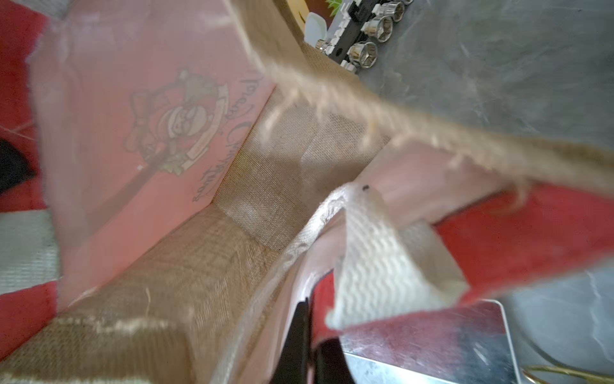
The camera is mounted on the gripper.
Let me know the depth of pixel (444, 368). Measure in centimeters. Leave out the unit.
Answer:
18.8
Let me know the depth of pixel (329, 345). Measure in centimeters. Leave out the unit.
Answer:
6.5
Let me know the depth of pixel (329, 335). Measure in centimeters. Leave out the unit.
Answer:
6.7
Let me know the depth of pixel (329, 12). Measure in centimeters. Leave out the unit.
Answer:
47.1
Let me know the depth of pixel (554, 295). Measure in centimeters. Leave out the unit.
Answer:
16.3
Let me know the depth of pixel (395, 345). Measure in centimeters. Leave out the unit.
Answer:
21.5
